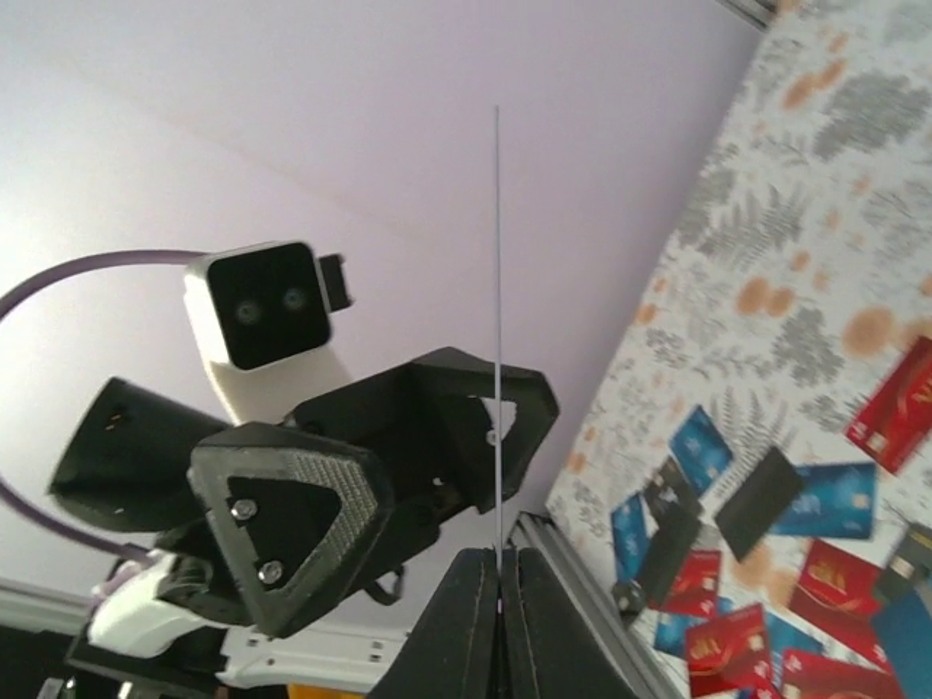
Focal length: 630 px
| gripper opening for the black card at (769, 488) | 4.1 cm. |
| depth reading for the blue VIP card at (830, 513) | 43.5 cm. |
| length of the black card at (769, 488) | 8.4 cm. |
